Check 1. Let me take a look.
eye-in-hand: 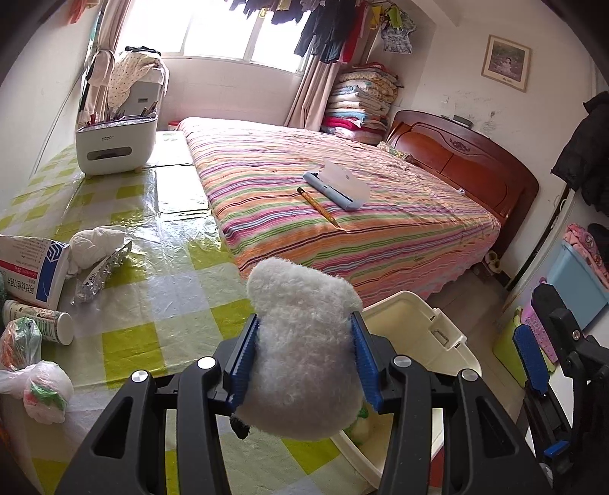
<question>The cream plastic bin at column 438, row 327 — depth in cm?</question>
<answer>27.2 centimeters</answer>
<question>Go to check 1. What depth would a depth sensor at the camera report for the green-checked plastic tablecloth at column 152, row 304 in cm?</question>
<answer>18.5 centimeters</answer>
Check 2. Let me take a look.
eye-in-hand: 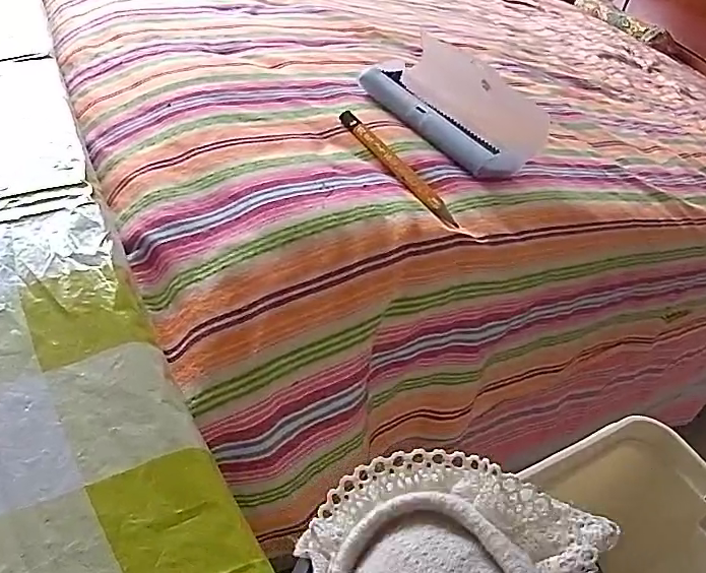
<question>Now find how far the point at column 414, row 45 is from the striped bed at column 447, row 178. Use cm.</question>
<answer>35.9 centimeters</answer>
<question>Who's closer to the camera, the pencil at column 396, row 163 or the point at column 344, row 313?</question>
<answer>the point at column 344, row 313</answer>
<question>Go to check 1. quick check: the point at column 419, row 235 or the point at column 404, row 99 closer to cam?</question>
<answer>the point at column 419, row 235</answer>
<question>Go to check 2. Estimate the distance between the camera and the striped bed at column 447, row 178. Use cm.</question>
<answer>41.9 centimeters</answer>
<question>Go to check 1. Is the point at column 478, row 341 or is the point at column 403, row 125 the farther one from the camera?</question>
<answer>the point at column 403, row 125</answer>
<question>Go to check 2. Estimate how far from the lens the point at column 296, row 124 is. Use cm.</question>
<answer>43.7 centimeters</answer>
